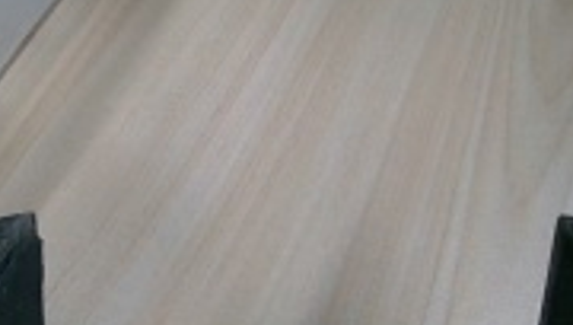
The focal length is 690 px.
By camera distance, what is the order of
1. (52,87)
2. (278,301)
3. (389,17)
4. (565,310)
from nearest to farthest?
(565,310) → (278,301) → (52,87) → (389,17)

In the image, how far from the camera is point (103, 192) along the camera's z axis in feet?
0.54

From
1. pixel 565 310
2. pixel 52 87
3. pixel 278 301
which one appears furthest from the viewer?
pixel 52 87

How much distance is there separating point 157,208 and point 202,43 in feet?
0.18

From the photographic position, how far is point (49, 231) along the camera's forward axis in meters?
0.16

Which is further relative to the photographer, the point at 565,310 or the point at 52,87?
the point at 52,87

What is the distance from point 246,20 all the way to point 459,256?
0.295 ft

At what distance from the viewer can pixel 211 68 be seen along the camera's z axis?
0.19 m

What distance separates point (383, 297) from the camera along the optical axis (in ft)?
0.53

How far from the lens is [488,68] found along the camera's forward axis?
20.8 centimetres

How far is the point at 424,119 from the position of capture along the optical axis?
7.61 inches

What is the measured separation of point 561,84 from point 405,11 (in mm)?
50

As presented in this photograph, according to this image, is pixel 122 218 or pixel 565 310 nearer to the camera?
pixel 565 310

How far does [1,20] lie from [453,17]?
131 mm

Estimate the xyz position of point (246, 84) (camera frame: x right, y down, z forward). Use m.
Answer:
(-0.011, -0.021, 0.190)

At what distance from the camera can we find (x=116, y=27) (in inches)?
7.69

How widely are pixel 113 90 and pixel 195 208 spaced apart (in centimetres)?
4.2

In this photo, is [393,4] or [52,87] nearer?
[52,87]

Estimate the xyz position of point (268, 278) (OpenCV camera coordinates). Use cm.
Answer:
(-0.4, 2.7, 15.9)

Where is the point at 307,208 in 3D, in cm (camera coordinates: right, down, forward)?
(0.5, 1.2, 17.1)

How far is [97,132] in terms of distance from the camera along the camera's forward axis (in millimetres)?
174

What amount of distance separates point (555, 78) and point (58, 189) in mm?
144

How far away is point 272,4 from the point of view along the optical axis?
8.25 inches
